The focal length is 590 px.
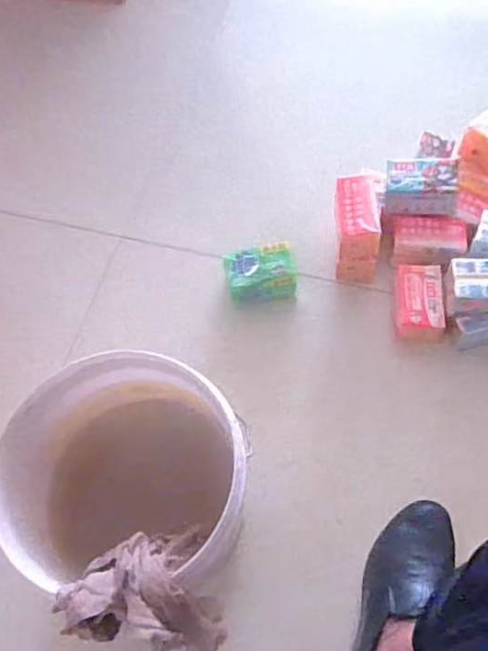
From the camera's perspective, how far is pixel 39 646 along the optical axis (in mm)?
780

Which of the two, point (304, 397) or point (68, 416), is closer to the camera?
point (68, 416)

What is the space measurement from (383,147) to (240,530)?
2.819ft

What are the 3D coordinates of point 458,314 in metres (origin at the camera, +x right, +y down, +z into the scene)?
(0.317, -0.015, 0.862)

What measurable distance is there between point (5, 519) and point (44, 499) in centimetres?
8.3

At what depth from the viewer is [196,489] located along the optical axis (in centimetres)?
82.7

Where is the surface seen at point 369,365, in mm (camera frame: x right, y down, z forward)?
(205, 66, 947)

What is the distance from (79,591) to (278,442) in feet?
1.40

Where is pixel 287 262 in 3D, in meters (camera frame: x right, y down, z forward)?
(0.067, -0.096, 0.906)

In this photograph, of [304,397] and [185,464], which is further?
[304,397]

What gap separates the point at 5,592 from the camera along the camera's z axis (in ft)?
2.64

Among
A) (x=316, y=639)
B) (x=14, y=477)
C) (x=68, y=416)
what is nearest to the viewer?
(x=14, y=477)

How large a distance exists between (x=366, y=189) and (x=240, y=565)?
0.57m

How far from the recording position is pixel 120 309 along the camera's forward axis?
99.9 centimetres

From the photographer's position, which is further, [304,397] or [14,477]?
[304,397]

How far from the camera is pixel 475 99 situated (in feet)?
3.81

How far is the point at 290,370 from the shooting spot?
932mm

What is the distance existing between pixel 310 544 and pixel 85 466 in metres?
0.35

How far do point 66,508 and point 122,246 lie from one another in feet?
1.57

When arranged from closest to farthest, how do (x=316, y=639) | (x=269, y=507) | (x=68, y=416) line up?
(x=68, y=416) → (x=316, y=639) → (x=269, y=507)

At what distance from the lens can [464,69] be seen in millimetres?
1171

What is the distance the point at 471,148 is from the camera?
36.91 inches

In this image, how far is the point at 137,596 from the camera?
509 millimetres
